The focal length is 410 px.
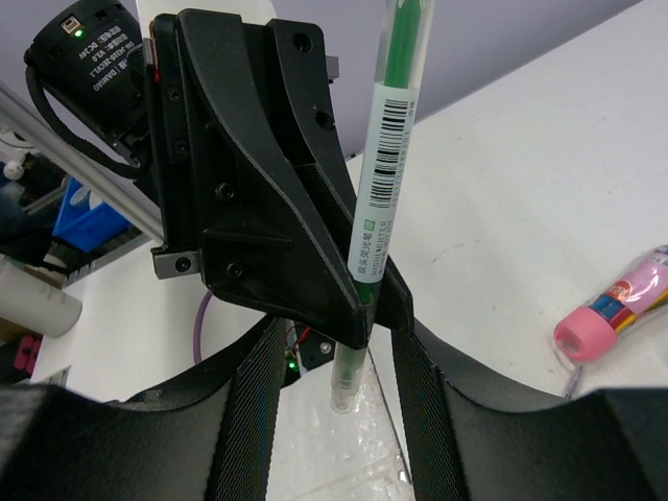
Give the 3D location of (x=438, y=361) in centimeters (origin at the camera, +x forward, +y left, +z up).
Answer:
(9.4, -2.2, -2.4)

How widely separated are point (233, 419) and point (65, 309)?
82.1 centimetres

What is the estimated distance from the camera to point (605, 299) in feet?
1.21

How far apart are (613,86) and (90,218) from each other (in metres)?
1.01

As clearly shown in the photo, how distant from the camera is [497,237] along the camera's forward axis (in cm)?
49.2

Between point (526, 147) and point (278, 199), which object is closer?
point (278, 199)

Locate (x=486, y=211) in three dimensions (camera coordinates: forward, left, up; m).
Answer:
(0.518, -0.183, 0.058)

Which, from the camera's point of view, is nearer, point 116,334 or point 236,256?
point 236,256

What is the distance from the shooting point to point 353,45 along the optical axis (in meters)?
0.61

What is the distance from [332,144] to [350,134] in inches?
23.52

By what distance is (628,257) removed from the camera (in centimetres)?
41.4

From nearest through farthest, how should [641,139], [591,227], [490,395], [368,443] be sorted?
1. [490,395]
2. [368,443]
3. [591,227]
4. [641,139]

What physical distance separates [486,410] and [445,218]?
500mm

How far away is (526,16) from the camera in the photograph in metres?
0.64

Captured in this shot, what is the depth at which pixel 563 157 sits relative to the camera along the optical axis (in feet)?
1.69

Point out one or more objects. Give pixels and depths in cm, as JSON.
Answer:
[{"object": "pink marker", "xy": [616, 308], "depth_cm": 35.9}]

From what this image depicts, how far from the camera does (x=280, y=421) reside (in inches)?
18.62

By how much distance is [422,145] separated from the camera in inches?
25.09
